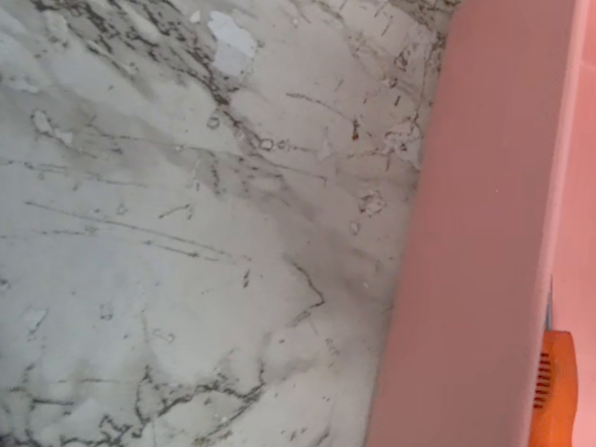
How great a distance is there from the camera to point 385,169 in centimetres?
20.3

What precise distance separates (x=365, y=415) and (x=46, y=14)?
136 millimetres

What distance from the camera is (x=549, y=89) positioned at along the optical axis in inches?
5.02

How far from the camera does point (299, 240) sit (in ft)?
0.64

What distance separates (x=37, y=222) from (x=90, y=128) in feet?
0.08

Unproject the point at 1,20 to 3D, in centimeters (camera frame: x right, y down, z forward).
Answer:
(-6.9, -4.8, 17.5)

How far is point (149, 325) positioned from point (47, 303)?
0.02m

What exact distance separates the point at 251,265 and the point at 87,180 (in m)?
0.05

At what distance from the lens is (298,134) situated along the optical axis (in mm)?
195

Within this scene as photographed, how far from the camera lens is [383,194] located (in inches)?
7.96

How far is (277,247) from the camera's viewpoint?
19.3cm

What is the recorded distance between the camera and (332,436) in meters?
0.20

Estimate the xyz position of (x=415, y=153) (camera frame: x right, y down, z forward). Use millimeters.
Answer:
(40, -22, 205)

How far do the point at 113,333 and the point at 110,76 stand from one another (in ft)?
0.20

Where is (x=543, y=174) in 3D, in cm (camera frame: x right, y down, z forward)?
(5.1, -0.9, 12.3)

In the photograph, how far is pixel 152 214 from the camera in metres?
0.18

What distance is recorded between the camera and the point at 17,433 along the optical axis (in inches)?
6.94
